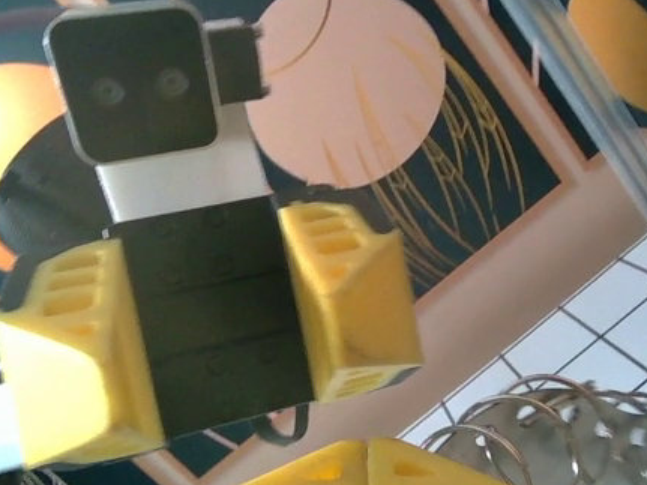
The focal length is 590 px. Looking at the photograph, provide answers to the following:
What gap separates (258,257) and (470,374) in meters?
0.671

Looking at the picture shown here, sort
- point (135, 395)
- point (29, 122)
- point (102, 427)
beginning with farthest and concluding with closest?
point (29, 122)
point (135, 395)
point (102, 427)

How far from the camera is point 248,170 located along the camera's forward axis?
0.193 meters

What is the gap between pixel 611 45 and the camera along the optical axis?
2.200ft

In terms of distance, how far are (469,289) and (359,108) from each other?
289 millimetres

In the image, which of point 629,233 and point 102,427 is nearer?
point 102,427

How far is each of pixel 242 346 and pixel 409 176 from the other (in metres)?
0.616

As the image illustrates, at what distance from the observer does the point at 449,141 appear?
770 millimetres

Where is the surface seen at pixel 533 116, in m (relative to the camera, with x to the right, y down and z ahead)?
(0.278, -0.166, 0.769)

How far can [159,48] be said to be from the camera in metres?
0.175

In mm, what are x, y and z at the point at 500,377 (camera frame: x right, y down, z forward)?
(225, 171, 736)

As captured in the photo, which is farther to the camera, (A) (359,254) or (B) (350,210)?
(B) (350,210)

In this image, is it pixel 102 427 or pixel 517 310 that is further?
pixel 517 310

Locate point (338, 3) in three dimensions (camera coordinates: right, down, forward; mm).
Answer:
(19, -288, 719)

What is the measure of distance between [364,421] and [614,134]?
20.44 inches

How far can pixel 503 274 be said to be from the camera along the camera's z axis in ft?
2.679

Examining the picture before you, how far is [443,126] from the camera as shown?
0.764 m

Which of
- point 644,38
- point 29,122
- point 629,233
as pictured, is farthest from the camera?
point 629,233

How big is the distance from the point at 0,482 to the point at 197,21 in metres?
0.425

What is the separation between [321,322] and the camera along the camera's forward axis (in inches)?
4.95

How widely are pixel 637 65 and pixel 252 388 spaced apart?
0.651 metres

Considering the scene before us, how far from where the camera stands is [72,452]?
0.116m

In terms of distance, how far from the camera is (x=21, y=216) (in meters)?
0.248
